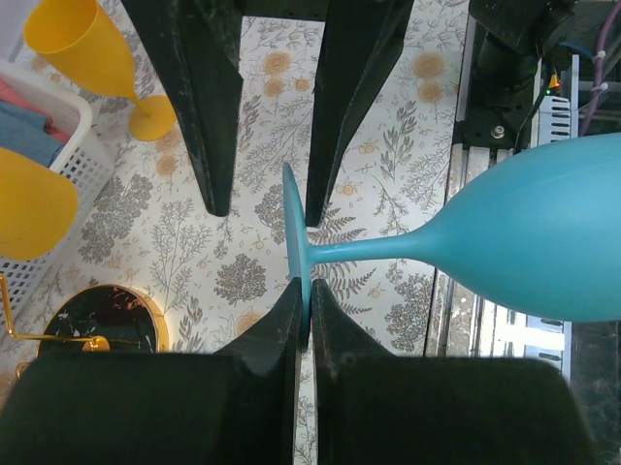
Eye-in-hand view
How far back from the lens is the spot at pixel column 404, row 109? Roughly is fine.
Approximately 46 cm

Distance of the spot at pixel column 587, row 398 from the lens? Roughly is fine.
Approximately 34 cm

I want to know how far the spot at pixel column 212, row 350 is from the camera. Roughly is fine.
Approximately 41 cm

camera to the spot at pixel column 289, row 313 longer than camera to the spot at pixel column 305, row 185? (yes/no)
No

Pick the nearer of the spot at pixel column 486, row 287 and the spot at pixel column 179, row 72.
The spot at pixel column 179, row 72

